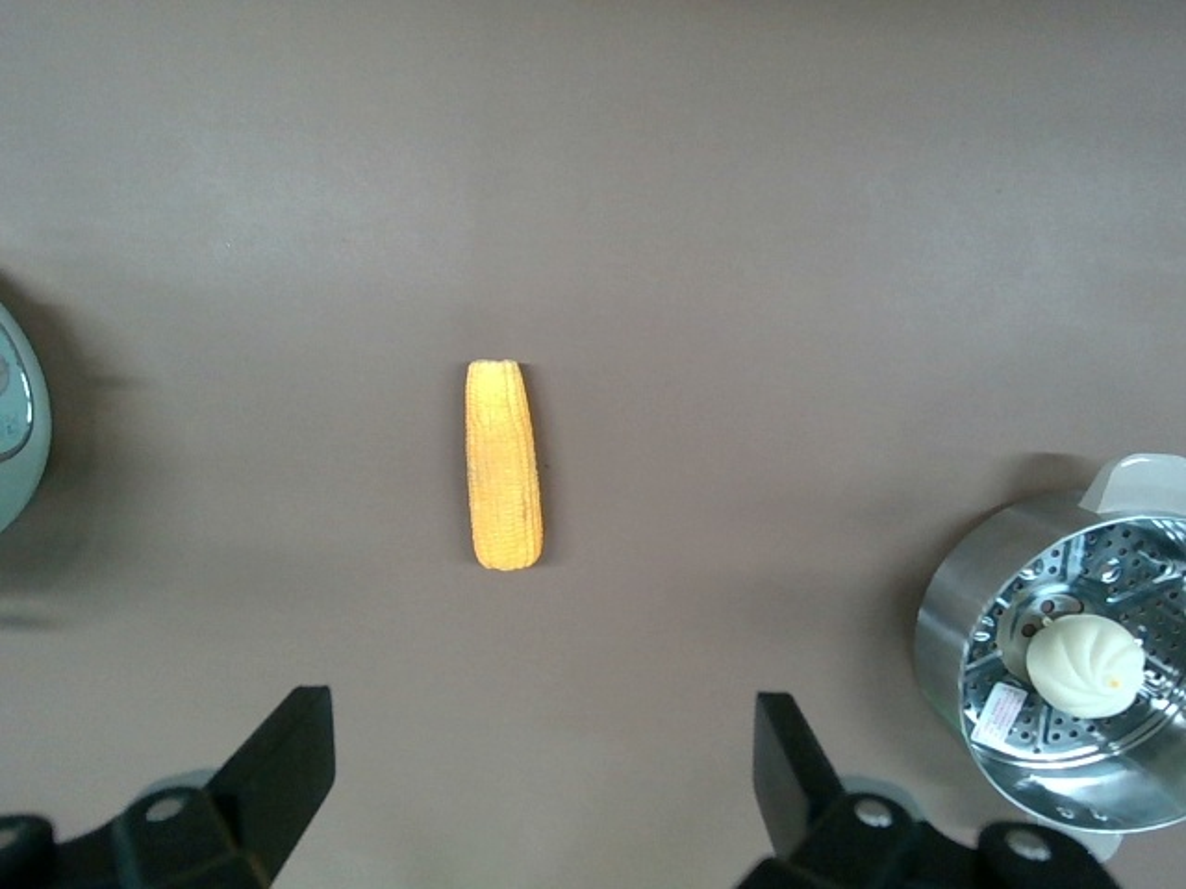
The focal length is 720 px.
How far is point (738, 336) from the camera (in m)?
0.532
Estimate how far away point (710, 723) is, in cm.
58.8
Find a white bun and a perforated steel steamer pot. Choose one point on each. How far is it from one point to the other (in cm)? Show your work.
White bun: at (1088, 663), depth: about 50.5 cm
Perforated steel steamer pot: at (964, 651), depth: about 49.1 cm
Gap across the image: about 9.7 cm
Depth gap = 50.5 - 49.1 = 1.4 cm
Straight-line distance = sqrt(gap across the image^2 + depth gap^2) = sqrt(9.7^2 + 1.4^2) = 9.8 cm
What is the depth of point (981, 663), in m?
0.553
